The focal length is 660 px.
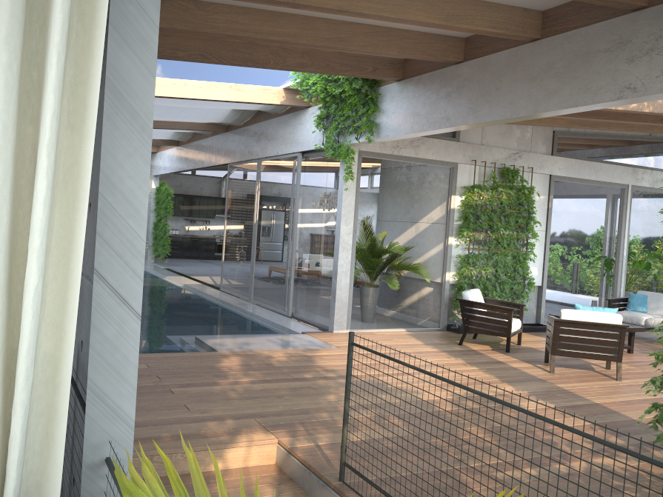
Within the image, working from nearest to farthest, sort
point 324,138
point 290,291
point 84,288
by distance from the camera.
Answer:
point 84,288
point 324,138
point 290,291

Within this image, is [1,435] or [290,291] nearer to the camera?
[1,435]

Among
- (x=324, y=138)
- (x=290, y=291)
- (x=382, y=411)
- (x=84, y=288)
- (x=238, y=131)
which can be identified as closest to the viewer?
(x=84, y=288)

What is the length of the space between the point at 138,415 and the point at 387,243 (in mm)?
5542

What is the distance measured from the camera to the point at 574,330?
25.0 ft

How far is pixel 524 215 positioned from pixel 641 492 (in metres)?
7.29

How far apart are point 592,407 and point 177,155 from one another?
14009mm

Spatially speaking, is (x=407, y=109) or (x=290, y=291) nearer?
(x=407, y=109)

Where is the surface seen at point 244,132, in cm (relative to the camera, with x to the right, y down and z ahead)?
(-177, -233, 1320)

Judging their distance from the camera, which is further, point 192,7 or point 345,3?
point 192,7

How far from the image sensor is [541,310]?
11.4m

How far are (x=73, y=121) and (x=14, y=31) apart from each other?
257 mm

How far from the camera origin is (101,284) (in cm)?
183

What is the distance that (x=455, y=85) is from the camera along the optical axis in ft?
23.6

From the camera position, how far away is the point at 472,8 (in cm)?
576

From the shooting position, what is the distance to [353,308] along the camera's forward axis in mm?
9682

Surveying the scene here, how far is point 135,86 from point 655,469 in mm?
4451

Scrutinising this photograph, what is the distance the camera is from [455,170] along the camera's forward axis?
10319 mm

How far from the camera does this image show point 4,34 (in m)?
1.51

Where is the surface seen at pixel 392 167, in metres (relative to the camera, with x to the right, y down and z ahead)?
(0.92, -1.22, 9.83)

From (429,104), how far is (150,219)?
14680mm

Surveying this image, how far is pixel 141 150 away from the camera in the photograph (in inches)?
72.8

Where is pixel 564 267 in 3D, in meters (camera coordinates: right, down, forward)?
(4.09, 0.32, 11.61)
